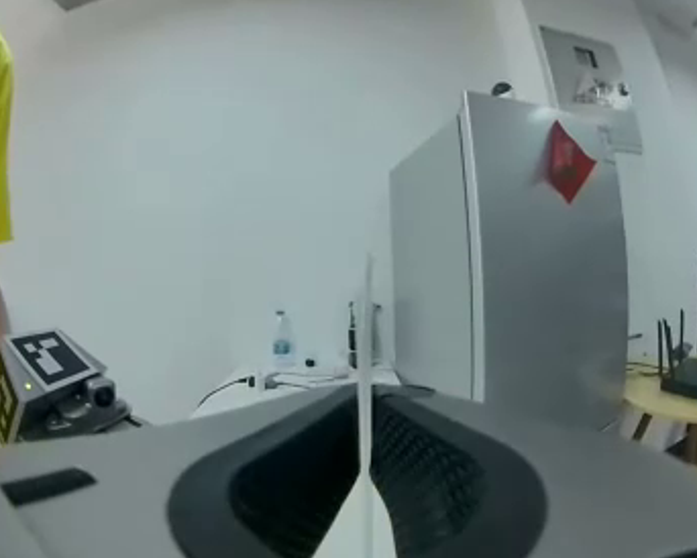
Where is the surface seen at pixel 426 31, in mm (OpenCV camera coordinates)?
(360, -1148, 1131)

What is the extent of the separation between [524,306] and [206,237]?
1.13 meters

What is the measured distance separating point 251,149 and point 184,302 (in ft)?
2.23

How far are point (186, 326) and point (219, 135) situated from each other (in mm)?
803

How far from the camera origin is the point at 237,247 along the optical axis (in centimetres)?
118.2

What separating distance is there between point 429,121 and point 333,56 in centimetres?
52.2

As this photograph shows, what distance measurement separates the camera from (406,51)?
1137 millimetres

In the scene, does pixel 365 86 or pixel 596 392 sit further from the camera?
pixel 365 86

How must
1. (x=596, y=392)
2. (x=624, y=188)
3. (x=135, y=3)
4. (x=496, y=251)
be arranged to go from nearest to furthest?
(x=496, y=251)
(x=596, y=392)
(x=624, y=188)
(x=135, y=3)

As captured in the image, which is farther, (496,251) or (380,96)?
(380,96)

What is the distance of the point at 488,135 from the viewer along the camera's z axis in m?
0.54

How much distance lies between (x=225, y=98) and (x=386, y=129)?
0.72 m

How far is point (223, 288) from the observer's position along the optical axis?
1.19m

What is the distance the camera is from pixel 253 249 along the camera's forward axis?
1183 millimetres

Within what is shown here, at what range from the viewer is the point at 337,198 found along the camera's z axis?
3.852 ft

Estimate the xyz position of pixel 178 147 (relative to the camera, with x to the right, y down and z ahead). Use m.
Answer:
(-0.741, -0.543, 1.161)

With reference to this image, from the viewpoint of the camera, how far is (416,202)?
2.754 ft

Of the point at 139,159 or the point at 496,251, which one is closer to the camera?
the point at 496,251

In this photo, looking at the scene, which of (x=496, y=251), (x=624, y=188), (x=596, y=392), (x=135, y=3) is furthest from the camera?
(x=135, y=3)

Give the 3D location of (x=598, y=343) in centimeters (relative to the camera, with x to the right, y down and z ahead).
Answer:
(60.2, 17.6, 62.5)

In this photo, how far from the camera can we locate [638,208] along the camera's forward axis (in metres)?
0.94

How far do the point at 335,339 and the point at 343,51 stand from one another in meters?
1.23

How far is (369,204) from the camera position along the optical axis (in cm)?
117.5
